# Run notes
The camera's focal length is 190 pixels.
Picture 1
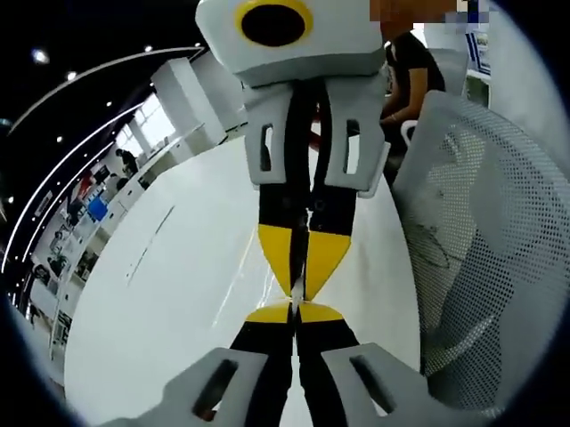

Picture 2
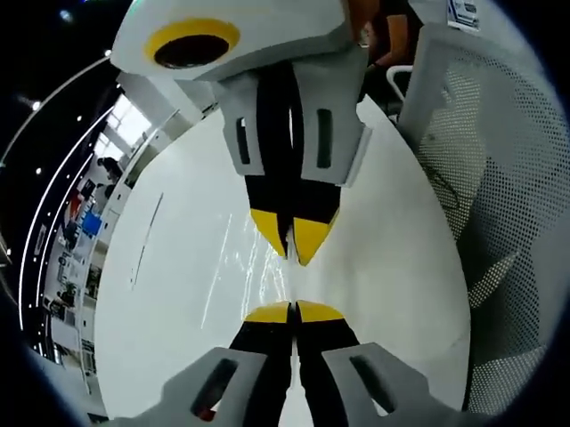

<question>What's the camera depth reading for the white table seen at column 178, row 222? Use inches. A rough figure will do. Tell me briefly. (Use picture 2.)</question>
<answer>Roughly 13in from the viewpoint.</answer>
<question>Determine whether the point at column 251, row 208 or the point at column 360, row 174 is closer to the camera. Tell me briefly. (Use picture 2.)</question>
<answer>That's the point at column 251, row 208.</answer>
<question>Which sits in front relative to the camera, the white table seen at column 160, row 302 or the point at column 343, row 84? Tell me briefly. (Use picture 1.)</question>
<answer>Looks like the point at column 343, row 84.</answer>
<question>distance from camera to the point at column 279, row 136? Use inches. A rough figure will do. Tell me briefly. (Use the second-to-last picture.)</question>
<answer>It's roughly 4in from the lens.</answer>
